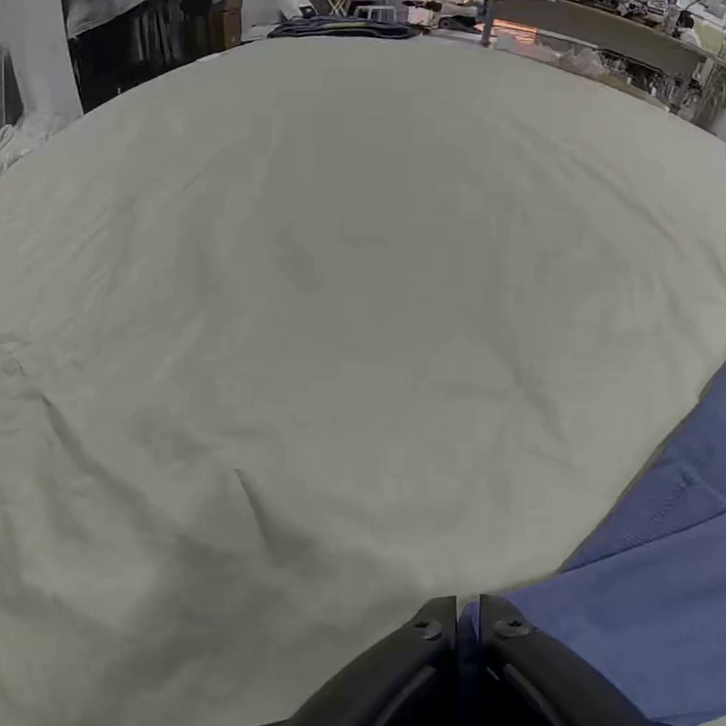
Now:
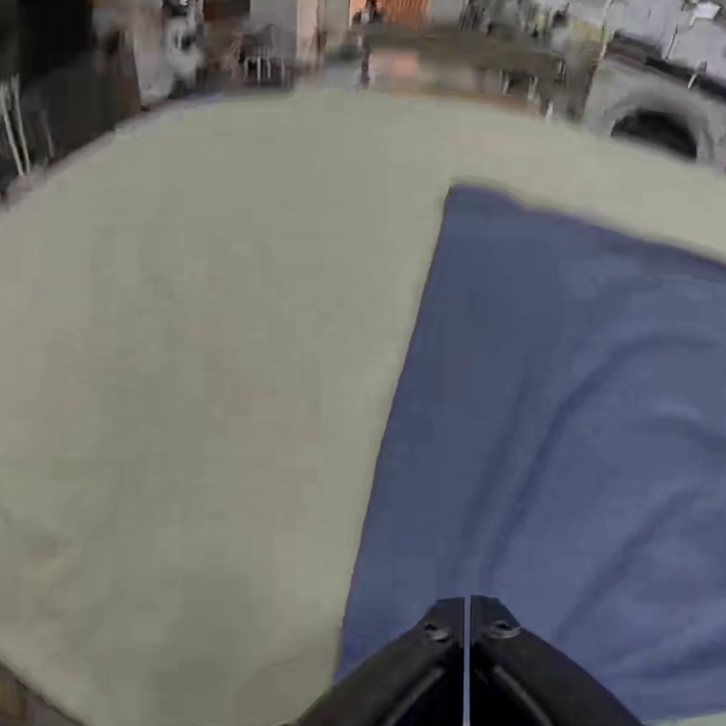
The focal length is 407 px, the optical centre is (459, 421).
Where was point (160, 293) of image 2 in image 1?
[192, 291]
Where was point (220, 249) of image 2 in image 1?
[294, 231]
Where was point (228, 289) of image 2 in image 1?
[296, 307]
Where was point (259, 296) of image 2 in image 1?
[344, 331]
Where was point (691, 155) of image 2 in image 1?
out of view
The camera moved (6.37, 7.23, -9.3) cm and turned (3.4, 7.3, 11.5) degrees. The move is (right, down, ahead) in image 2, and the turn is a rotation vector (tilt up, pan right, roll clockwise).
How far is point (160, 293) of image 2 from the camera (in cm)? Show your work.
In image 1: (192, 291)
Lens distortion: too large to triangulate
Depth ~ 24.7 cm
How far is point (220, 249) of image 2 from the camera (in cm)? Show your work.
In image 1: (294, 231)
Lens distortion: too large to triangulate
Depth ~ 28.5 cm
